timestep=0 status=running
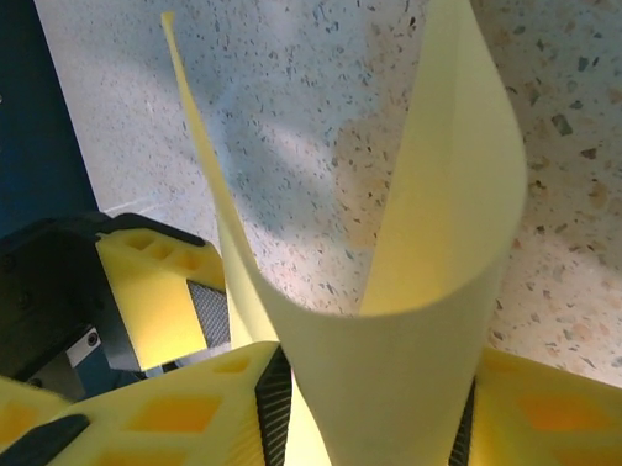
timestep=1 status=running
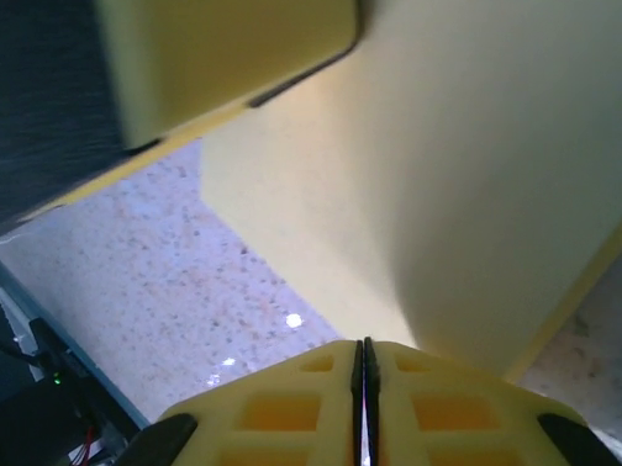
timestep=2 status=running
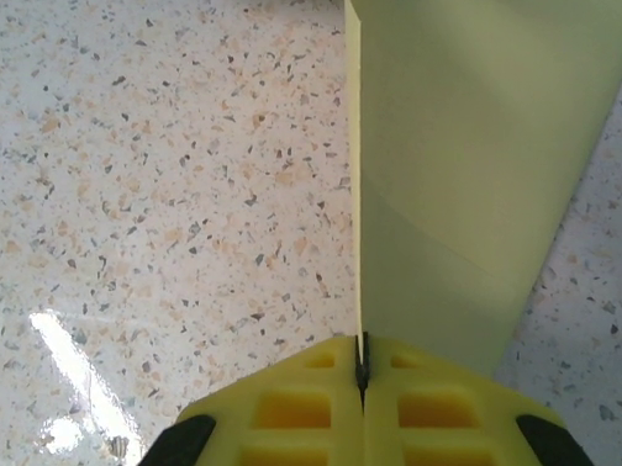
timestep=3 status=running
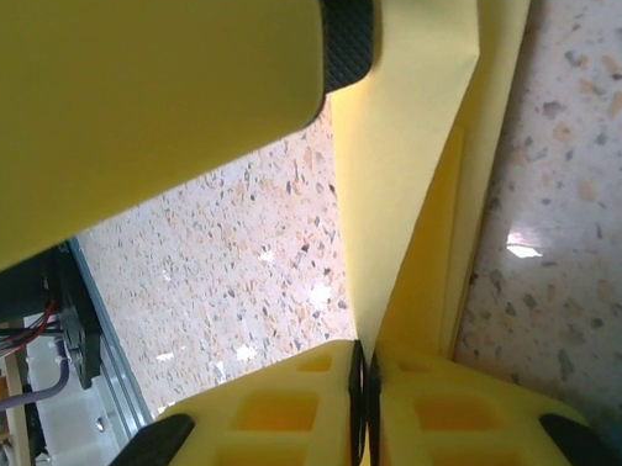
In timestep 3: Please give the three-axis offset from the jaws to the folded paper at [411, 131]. Right by 0.007 metres / up by 0.045 metres / forward by 0.007 metres
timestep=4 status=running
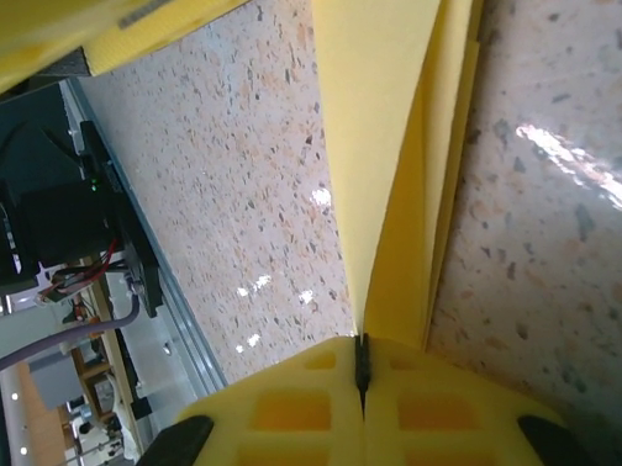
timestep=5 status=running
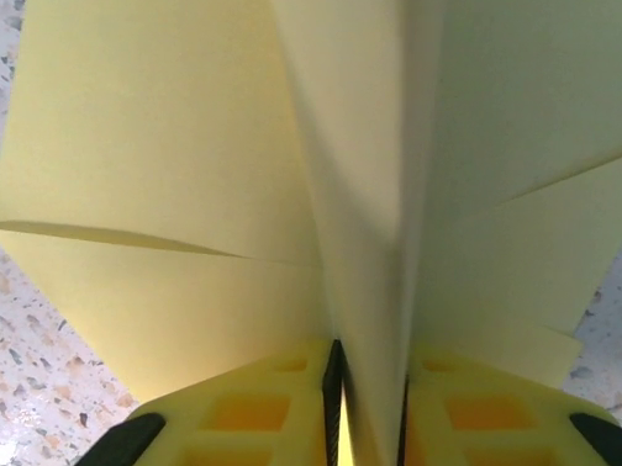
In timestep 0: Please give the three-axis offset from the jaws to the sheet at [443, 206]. Right by 0.021 metres / up by 0.011 metres / forward by 0.043 metres
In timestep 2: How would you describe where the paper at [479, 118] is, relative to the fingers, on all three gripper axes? Right by 0.034 metres / up by 0.027 metres / forward by 0.068 metres
